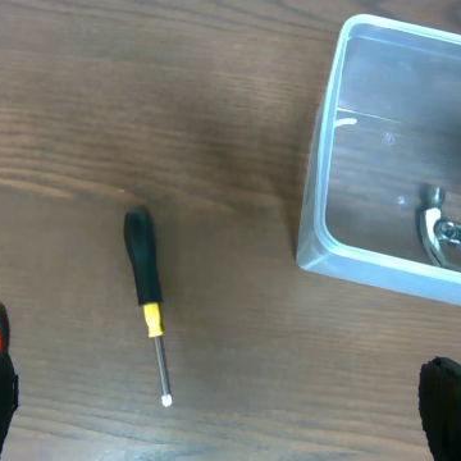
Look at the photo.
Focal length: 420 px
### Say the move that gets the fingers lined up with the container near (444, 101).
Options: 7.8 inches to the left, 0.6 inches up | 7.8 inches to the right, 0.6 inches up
7.8 inches to the right, 0.6 inches up

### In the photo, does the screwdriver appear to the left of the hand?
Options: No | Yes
Yes

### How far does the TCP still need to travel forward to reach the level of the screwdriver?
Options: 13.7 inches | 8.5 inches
8.5 inches

